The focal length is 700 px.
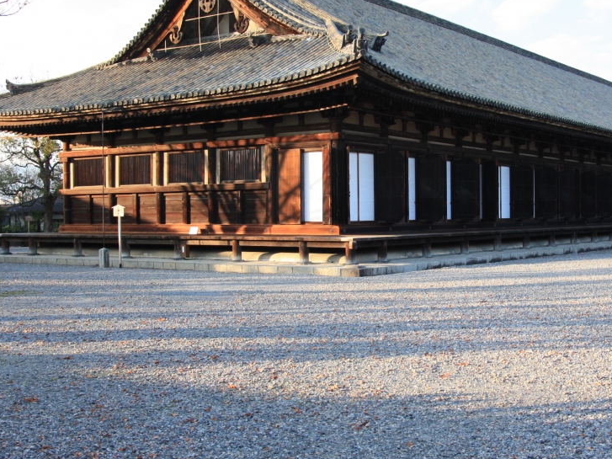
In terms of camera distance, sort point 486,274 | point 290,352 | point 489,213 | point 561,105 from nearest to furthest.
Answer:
point 290,352 → point 486,274 → point 489,213 → point 561,105

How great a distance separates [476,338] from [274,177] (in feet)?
32.4

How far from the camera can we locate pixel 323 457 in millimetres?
3764

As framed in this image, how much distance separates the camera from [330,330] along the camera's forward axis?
7.52 m

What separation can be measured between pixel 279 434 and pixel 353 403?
2.43 ft

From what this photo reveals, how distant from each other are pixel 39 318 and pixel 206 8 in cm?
1270

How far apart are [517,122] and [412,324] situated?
12.1 meters

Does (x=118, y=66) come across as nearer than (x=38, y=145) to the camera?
Yes

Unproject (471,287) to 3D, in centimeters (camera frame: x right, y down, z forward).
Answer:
(269, 94, 1120)

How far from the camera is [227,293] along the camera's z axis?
36.3 feet

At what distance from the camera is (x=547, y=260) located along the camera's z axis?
17344 millimetres

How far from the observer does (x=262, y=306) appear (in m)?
9.52

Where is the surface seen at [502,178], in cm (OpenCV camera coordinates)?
(576, -151, 2011)

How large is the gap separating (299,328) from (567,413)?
150 inches

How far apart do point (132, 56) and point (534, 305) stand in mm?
16039

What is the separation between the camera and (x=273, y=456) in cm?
381

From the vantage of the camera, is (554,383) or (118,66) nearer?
(554,383)

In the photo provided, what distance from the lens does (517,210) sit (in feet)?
67.4

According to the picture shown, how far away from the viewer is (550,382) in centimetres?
512

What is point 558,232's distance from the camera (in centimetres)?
2133

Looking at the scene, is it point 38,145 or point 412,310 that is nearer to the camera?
point 412,310

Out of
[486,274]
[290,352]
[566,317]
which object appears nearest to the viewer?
[290,352]

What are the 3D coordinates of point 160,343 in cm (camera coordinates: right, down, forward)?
(-140, 111, 703)
